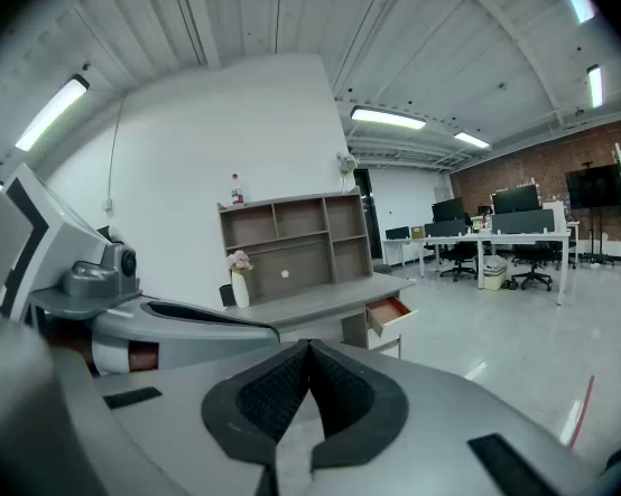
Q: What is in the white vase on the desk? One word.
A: Flowers
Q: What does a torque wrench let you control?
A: How tightly a fastener is turned
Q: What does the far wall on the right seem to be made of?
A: It seems to be made of reddish-brown brick.
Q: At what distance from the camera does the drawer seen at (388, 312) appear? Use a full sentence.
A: In this image, the depth of the drawer seen at (388, 312) is roughly 31.2 inches.
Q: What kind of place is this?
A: It looks like an open office or lab space with desks, monitors and office chairs.
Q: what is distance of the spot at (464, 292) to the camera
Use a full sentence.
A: The spot at (464, 292) lies at roughly 71.9 inches from the camera.
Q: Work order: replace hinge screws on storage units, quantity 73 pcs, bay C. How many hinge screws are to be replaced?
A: The work order lists 73 pcs of hinge screws.
